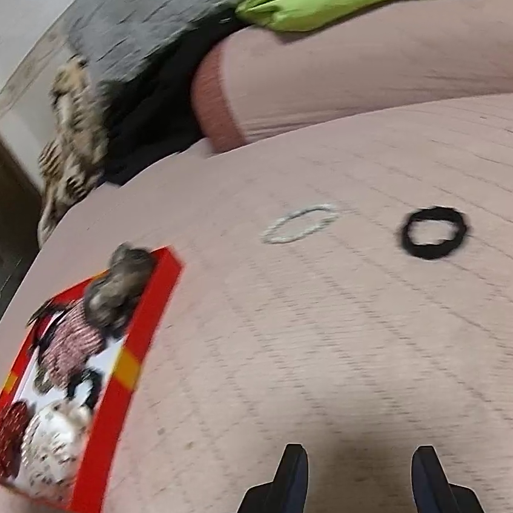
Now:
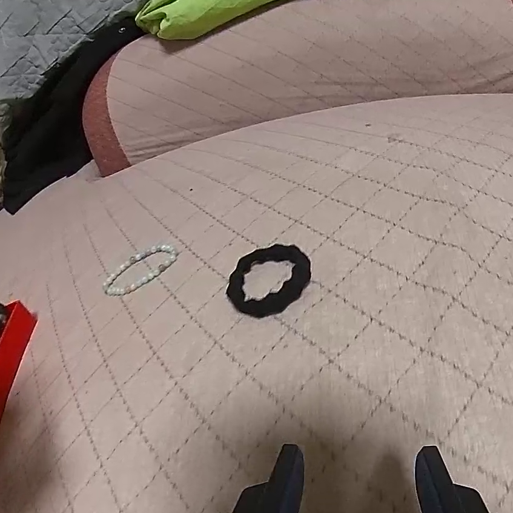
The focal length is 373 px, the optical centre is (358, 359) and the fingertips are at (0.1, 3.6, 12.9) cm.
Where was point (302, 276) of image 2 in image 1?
[462, 231]
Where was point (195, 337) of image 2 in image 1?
[373, 273]
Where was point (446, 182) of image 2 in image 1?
out of view
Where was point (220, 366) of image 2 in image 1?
[402, 294]
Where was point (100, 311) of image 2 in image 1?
[264, 256]
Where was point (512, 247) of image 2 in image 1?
out of view
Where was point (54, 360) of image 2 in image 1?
[214, 295]
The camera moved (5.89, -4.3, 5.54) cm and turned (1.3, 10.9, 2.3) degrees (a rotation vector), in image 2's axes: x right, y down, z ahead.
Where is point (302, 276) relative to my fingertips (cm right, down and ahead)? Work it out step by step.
Match in image 1: (462, 231)
Lens distortion: too large to triangulate
Depth by eye ≈ 21.9 cm
Right of the camera ≈ -3.4 cm
Down from the camera ≈ -5.0 cm
From the fingertips = (right, down, depth) - fingertips = (-3.4, -5.0, 21.9) - (0.1, 3.6, 12.9) = (-3.5, -8.6, 9.0) cm
Is that point where the fingertips would close? no
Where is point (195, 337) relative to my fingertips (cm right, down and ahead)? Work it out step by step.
Match in image 1: (373, 273)
Lens distortion: too large to triangulate
Depth by eye ≈ 21.3 cm
Right of the camera ≈ -10.0 cm
Down from the camera ≈ -1.3 cm
From the fingertips = (right, down, depth) - fingertips = (-10.0, -1.3, 21.3) - (0.1, 3.6, 12.9) = (-10.1, -4.9, 8.4) cm
Is that point where the fingertips would close? no
